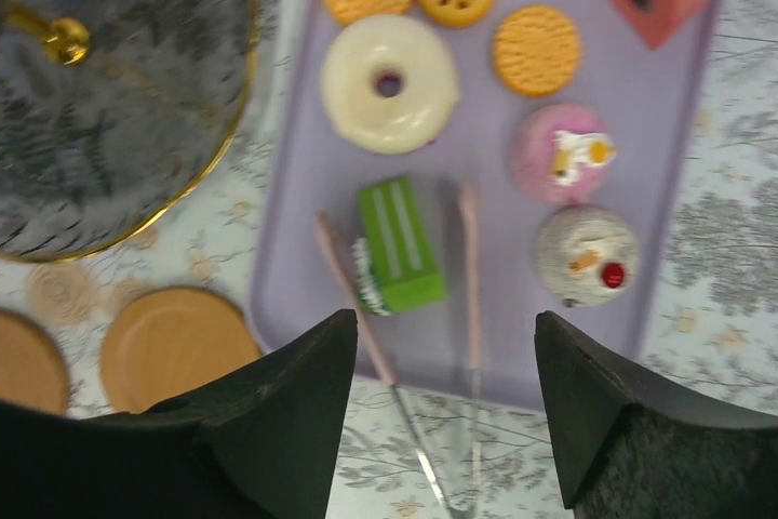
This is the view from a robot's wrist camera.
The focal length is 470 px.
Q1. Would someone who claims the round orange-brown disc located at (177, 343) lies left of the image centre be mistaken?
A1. no

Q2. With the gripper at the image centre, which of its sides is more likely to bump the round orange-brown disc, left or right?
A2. left

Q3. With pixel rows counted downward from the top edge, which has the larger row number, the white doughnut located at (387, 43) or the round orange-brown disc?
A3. the round orange-brown disc

